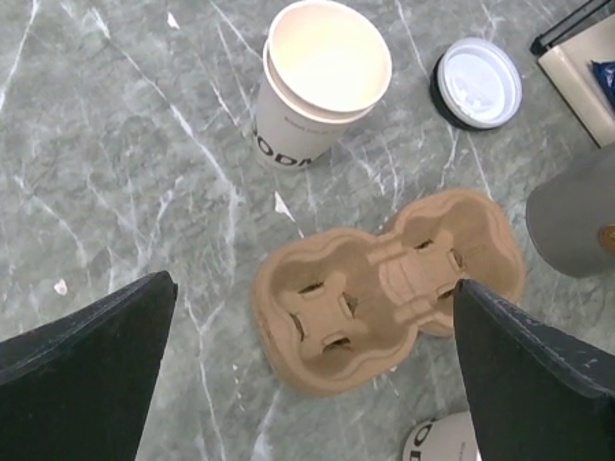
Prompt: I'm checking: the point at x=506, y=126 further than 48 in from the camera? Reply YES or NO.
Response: NO

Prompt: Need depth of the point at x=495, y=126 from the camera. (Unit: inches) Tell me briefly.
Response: The distance between the lens and the point at x=495, y=126 is 20.5 in.

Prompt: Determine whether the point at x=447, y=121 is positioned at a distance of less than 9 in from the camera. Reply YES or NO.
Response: NO

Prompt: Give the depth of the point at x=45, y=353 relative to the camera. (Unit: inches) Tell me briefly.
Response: Relative to the camera, the point at x=45, y=353 sits at a depth of 3.6 in.

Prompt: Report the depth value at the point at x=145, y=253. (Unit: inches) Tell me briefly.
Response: The point at x=145, y=253 sits 16.1 in from the camera.

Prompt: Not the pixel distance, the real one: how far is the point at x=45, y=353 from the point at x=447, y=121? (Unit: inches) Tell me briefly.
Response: distance from the point at x=45, y=353 to the point at x=447, y=121 is roughly 19.5 in

